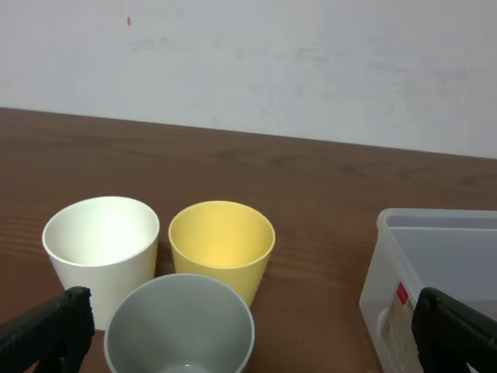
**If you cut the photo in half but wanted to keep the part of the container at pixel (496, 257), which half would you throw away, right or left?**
Left.

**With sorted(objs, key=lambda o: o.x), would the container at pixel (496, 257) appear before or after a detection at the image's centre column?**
After.

